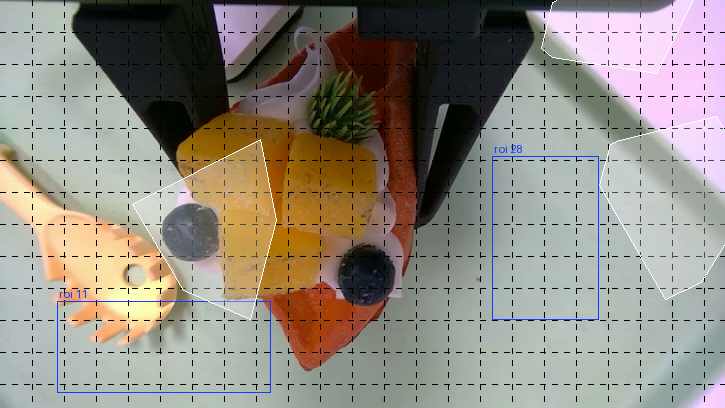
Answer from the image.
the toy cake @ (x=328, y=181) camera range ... 76 mm
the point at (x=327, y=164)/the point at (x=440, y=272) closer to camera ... the point at (x=327, y=164)
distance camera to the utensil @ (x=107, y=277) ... 146 mm
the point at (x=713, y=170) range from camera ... 151 mm
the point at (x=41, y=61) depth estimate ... 151 mm
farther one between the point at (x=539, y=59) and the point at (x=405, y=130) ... the point at (x=539, y=59)
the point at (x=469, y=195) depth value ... 150 mm
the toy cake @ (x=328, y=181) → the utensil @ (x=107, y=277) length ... 123 mm
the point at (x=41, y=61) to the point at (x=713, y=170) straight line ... 282 mm
